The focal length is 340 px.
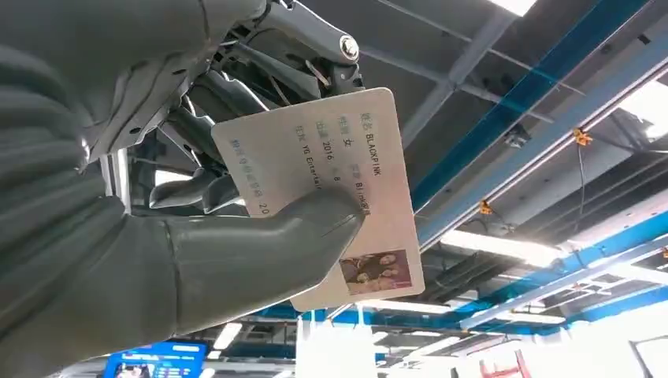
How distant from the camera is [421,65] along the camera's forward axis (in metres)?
2.037

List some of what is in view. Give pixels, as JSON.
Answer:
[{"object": "card", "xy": [344, 150]}]
